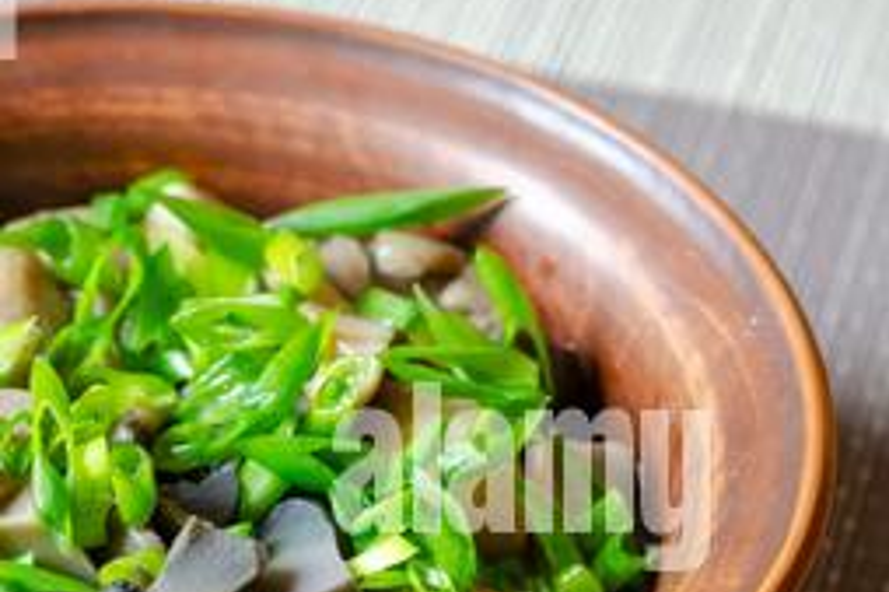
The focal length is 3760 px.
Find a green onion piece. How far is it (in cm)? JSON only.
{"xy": [390, 211], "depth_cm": 69.5}
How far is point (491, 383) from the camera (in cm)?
66.7
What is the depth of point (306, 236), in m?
0.702
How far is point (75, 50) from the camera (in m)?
0.701
